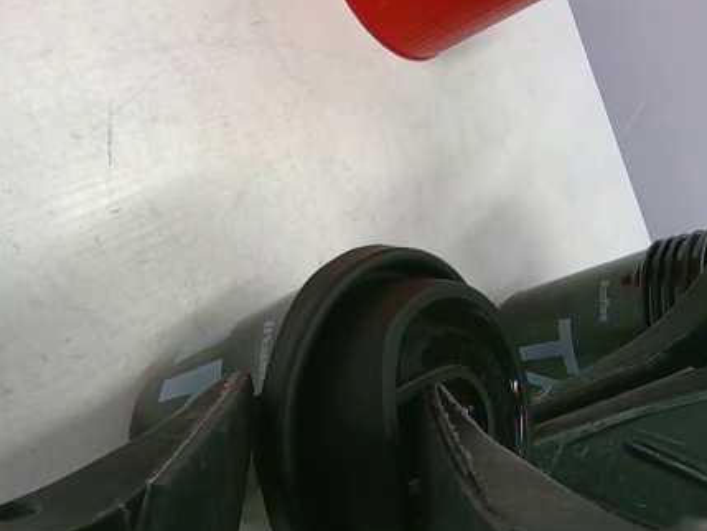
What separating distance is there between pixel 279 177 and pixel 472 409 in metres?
0.145

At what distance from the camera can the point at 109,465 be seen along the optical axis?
90 millimetres

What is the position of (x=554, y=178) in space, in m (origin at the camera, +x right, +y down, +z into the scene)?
(0.134, -0.057, 0.438)

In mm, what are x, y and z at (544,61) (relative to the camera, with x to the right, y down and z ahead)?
(131, -139, 456)

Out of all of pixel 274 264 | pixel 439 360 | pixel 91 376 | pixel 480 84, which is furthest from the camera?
pixel 480 84

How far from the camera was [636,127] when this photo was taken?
0.614 metres

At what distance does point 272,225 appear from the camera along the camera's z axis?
260 mm

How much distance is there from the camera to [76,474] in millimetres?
88

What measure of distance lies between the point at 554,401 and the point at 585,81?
14.48 inches

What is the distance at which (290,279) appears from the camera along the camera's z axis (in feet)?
0.856

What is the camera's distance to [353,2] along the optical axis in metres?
0.316

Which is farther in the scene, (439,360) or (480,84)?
(480,84)

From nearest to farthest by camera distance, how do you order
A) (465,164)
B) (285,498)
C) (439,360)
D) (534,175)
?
1. (285,498)
2. (439,360)
3. (465,164)
4. (534,175)

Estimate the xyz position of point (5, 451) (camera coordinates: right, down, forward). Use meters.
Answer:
(-0.097, 0.051, 0.175)

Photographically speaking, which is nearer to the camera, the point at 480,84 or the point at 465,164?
the point at 465,164

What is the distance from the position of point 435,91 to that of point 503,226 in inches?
3.40

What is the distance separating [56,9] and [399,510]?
0.189 metres

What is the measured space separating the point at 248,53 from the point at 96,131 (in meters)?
0.079

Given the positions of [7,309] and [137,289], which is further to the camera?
[137,289]

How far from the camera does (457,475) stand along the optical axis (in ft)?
0.290

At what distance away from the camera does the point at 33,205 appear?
0.195 meters

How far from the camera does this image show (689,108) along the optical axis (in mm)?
582
